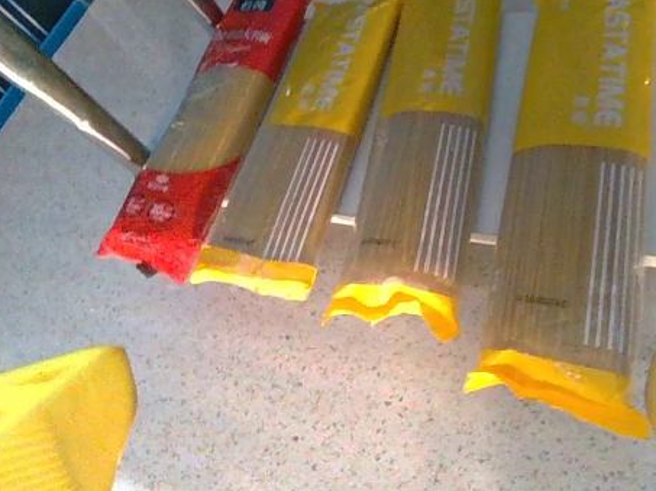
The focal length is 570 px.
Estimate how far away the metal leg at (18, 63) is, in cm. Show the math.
Actual size ~ 2.8 cm
Edges: (6, 78), (34, 46)
Apparent size = sqrt((34 - 6)**2 + (78 - 46)**2) = 43 px
Depth = focal length * actual size / apparent size = 570 * 2.8 / 43 = 37.1 cm
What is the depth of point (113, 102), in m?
0.69
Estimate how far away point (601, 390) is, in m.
0.28
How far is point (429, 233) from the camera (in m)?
0.34
